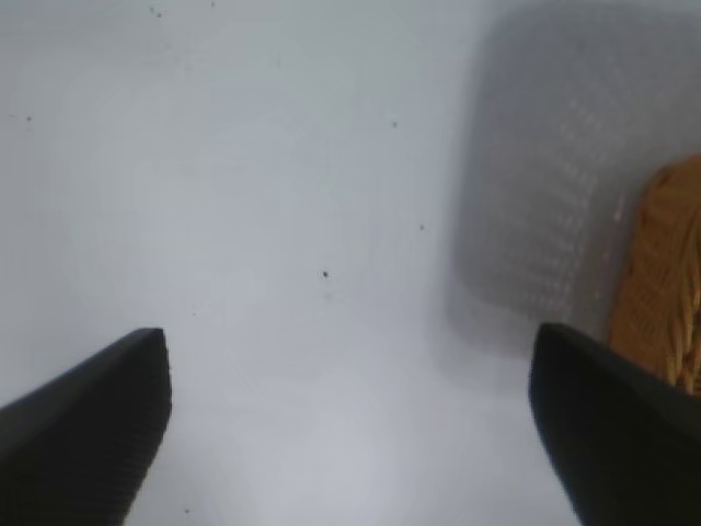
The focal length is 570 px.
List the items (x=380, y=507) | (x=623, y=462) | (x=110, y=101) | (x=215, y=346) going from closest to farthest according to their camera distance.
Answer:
(x=623, y=462)
(x=110, y=101)
(x=215, y=346)
(x=380, y=507)

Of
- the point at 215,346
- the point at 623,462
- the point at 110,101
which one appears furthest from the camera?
the point at 215,346

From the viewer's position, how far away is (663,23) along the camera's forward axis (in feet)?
0.848

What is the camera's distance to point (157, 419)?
116 mm

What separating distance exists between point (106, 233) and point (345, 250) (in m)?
0.111

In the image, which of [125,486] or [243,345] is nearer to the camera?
[125,486]

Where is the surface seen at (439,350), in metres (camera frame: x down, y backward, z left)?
(0.053, -0.295, -0.043)

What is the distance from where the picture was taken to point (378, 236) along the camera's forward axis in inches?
10.81

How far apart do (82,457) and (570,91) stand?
248 millimetres

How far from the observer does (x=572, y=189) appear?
10.91 inches

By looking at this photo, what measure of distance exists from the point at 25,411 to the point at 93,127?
194mm

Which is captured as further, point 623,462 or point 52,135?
point 52,135

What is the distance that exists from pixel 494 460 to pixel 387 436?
6.4cm

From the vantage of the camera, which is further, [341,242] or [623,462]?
[341,242]

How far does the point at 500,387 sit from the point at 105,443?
244 millimetres

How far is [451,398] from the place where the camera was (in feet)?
0.997

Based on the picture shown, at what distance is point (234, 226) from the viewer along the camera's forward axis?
267 mm

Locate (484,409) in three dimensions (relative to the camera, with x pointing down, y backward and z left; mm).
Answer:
(87, -308, -69)

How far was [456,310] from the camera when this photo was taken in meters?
0.290

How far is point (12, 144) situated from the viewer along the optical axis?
0.812ft

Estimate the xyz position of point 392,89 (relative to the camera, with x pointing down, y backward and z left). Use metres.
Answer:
(-0.072, -0.256, -0.016)

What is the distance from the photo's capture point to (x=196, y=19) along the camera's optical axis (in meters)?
0.240
